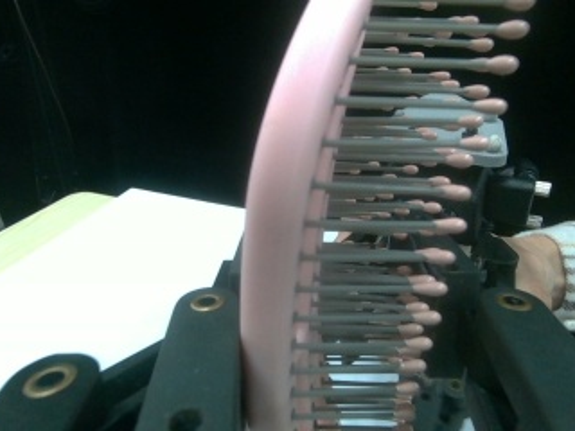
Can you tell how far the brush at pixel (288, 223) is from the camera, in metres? 0.058m
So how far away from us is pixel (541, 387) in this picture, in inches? 2.0in
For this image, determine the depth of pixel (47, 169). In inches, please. 52.0in
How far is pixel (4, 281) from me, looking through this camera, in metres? 0.394m
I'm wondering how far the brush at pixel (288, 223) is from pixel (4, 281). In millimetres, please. 444mm
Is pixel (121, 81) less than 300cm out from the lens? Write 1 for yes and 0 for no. 1
